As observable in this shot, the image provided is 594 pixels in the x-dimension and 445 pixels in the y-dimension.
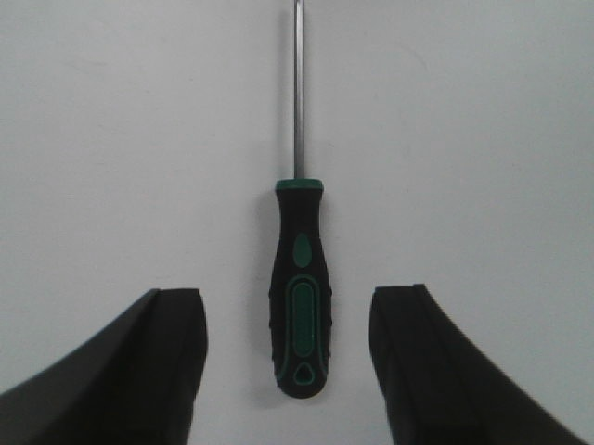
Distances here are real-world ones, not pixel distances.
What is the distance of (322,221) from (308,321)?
58 mm

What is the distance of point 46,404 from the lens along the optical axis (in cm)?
6.6

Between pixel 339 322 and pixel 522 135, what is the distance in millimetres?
151

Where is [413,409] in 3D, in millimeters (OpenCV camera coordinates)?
(20, 33, 74)

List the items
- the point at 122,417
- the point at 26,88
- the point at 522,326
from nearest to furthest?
the point at 122,417 → the point at 26,88 → the point at 522,326

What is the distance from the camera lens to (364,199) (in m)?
0.257

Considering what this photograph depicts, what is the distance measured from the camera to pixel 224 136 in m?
0.253

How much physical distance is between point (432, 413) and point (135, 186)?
21.0cm

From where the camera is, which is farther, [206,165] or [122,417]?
[206,165]

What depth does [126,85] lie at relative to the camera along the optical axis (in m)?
0.249

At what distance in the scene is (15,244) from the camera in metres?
0.243

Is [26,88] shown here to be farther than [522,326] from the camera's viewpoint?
No

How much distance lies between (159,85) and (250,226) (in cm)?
9.2

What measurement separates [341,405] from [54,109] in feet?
0.734

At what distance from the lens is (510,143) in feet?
0.876

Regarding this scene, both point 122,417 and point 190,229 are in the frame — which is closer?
point 122,417

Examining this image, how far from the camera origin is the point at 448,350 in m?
0.086

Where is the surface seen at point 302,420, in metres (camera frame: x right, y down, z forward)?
(0.008, 0.119, 0.254)

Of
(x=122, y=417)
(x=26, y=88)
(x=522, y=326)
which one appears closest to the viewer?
(x=122, y=417)

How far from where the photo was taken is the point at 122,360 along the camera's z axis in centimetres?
8.3

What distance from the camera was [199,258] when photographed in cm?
25.1

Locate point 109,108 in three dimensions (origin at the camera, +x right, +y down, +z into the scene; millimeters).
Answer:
(-96, -52, 248)

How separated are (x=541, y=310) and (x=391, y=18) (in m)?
0.188
